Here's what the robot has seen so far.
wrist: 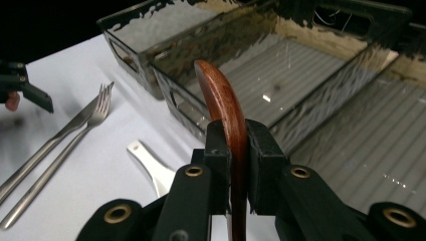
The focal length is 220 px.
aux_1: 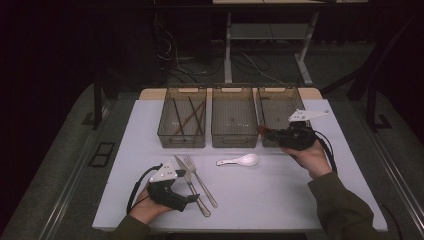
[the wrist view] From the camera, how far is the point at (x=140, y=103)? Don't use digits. three hundred eleven millimetres
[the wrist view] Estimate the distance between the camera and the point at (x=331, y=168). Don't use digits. two hundred seven millimetres
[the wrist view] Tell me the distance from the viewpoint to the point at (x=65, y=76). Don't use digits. three hundred eighty-seven millimetres
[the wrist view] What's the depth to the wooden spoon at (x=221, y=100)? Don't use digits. ninety-two millimetres
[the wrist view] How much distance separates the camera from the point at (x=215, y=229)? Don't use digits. one hundred eighty-seven millimetres
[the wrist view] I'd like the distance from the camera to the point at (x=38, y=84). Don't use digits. three hundred eighty-two millimetres
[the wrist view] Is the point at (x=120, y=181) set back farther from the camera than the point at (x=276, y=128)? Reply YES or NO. YES
